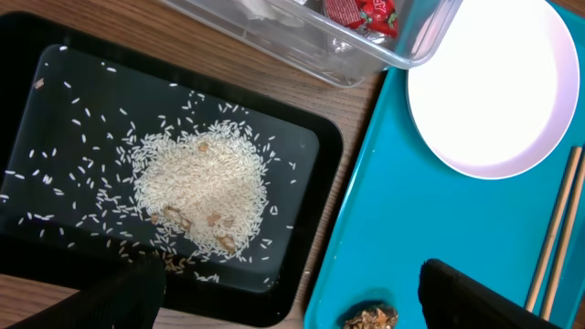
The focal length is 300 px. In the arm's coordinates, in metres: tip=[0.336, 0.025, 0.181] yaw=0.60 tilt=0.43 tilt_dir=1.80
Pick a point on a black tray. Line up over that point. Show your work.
Black tray: at (249, 302)
Going straight down, the gripper lands at: (259, 190)
Offset right in the picture ≈ -0.009 m
Offset up in the picture ≈ -0.105 m
Picture right, in the arm's axes = (cos(yaw), sin(yaw)) = (cos(0.60), sin(0.60)) = (0.825, 0.565)
Picture up, in the arm's axes = (-sin(yaw), cos(yaw)) = (-0.565, 0.825)
Move = offset right * picture right + offset up * picture up = -0.009 * (0.825, 0.565) + (-0.105) * (-0.565, 0.825) = (0.052, -0.092) m
New position = tip + move = (0.336, 0.025) + (0.052, -0.092) = (0.388, -0.067) m
Distance to move = sqrt(0.052^2 + (-0.092)^2) = 0.106 m
Lined up already (within 0.02 m)? 0.106 >= 0.02, so no
